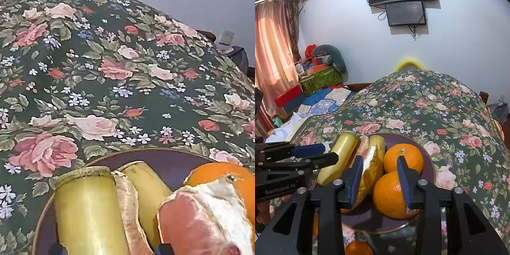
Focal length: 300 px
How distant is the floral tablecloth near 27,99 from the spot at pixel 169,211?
The distance from the spot at pixel 169,211 to the floral tablecloth near 27,99 is 23.9 cm.
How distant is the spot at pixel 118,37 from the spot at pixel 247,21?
The distance from the spot at pixel 247,21 to the spot at pixel 118,37 is 149.8 cm.
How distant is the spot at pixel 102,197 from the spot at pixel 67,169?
The distance from the spot at pixel 67,169 to the spot at pixel 102,197 is 9.0 cm.
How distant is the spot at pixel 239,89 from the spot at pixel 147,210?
The distance from the spot at pixel 147,210 to the spot at pixel 239,89 is 36.2 cm.
